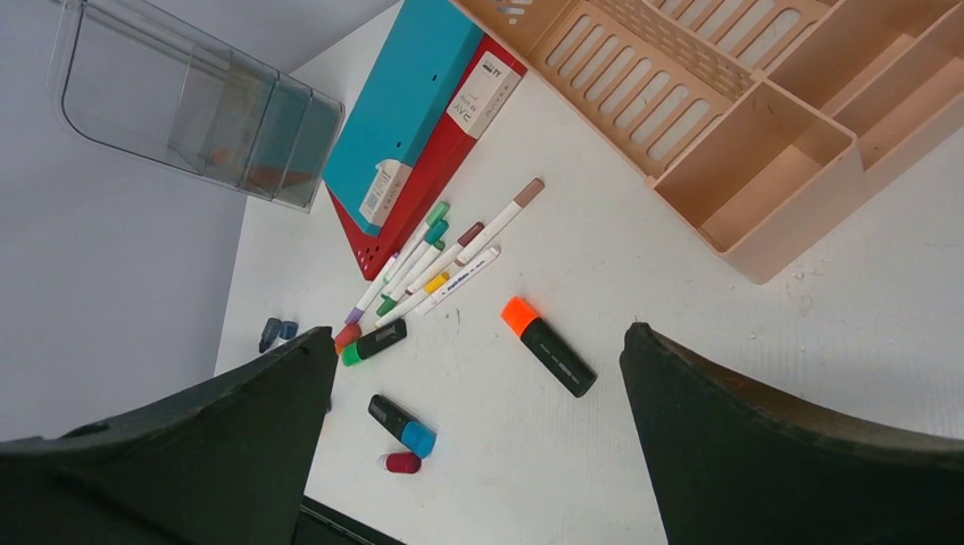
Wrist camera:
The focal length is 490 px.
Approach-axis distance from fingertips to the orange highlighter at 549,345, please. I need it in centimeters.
13.6
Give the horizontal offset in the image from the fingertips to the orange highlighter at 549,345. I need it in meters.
right 0.057
